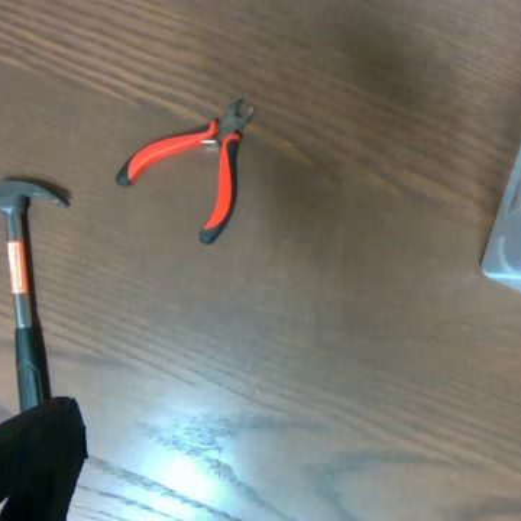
After giving the photo a quarter turn to the right, is the gripper below or above the pliers @ (222,132)?
below
If the robot grabbed the hammer @ (7,196) when it meant to grab the pliers @ (222,132), did it err to the left or right?
left
